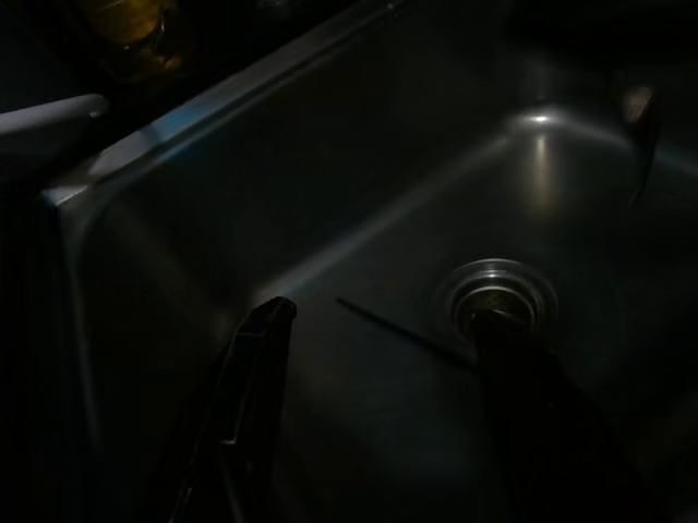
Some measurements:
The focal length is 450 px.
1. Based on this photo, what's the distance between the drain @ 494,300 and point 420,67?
That's roughly 22.6 cm.
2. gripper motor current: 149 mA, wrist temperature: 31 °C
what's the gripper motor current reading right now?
149 mA
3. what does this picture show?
a dark shot of a robot gripper reaching down into a stainless steel sink.
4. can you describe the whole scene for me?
it's a very dim view looking down into a metal sink with a round drain in the bottom. two dark gripper fingers reach in from the lower edge, and a thin dark stick-like thing lies near the right one. up in the top left corner there's something yellowish and a pale, rounded-end object outside the sink.
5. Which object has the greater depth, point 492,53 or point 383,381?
The farther one is point 492,53.
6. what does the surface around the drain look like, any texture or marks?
it's smooth, dull grey metal with soft streaks of reflected light.
